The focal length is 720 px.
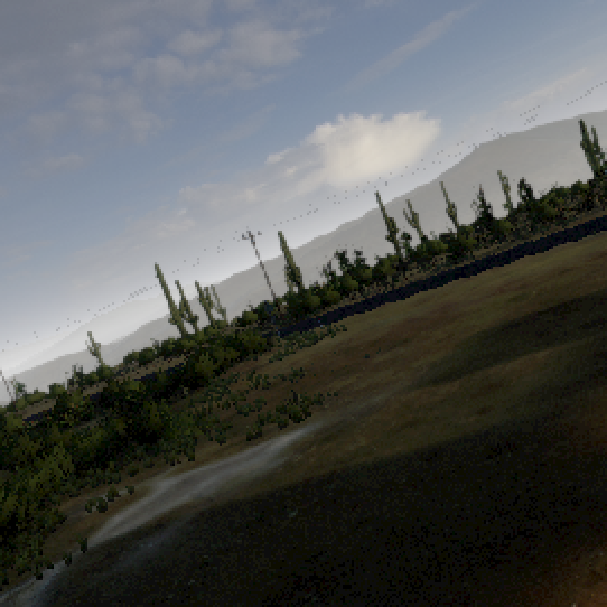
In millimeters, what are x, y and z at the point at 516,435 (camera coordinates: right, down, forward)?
(3434, 2136, 11155)

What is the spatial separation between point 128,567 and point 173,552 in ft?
3.14

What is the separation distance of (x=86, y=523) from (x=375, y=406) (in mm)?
8106

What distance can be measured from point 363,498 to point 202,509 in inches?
204

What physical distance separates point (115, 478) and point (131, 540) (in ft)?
26.4

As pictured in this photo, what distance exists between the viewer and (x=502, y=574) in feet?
23.3

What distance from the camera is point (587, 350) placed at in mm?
14211

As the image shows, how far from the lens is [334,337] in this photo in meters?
35.6

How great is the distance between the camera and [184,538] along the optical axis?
1388 centimetres

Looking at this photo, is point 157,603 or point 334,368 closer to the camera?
point 157,603

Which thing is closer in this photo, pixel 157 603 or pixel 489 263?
pixel 157 603

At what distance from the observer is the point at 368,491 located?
465 inches

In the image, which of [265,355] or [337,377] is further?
[265,355]

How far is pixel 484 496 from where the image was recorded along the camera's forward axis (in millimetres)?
9278

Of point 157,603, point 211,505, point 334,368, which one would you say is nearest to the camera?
point 157,603

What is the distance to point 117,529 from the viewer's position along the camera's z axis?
17.2 m

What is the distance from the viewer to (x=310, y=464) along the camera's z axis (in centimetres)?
1521

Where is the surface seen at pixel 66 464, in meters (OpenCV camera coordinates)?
(-8.21, 5.73, 26.78)

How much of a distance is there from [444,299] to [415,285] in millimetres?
12301

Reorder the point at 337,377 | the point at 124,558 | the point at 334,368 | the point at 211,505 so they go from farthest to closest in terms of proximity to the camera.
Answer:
the point at 334,368 > the point at 337,377 > the point at 211,505 > the point at 124,558

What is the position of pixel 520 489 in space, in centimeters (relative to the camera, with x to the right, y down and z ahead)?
(282, 241, 897)

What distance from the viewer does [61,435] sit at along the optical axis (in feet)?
116

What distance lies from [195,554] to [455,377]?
24.8ft
